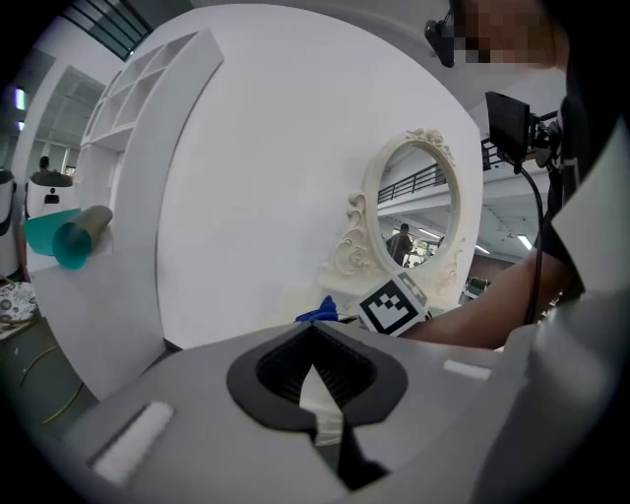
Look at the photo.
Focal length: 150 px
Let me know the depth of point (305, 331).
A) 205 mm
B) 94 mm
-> B
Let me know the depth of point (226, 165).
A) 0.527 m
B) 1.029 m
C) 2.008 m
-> A
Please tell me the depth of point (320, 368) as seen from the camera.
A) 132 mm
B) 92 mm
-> B
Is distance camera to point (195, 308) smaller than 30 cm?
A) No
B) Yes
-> A
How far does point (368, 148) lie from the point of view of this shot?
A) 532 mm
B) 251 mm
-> A
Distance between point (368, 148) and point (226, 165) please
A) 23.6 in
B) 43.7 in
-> A
